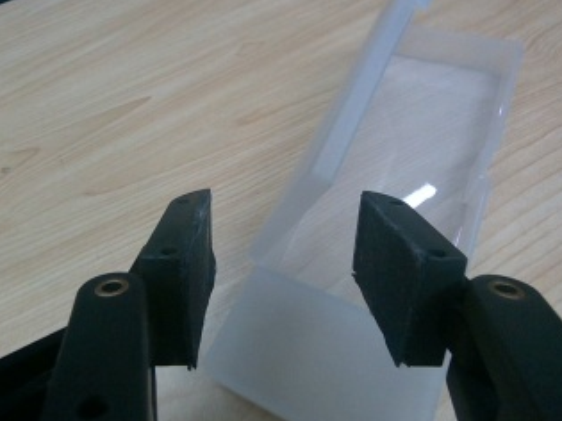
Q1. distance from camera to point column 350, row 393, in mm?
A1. 144 mm

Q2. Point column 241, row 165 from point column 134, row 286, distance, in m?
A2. 0.138 m

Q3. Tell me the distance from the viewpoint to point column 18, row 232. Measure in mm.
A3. 187 mm

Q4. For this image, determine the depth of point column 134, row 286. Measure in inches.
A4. 2.7 in

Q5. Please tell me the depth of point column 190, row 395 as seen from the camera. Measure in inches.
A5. 5.8 in

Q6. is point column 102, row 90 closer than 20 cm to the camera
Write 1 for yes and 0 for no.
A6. 0

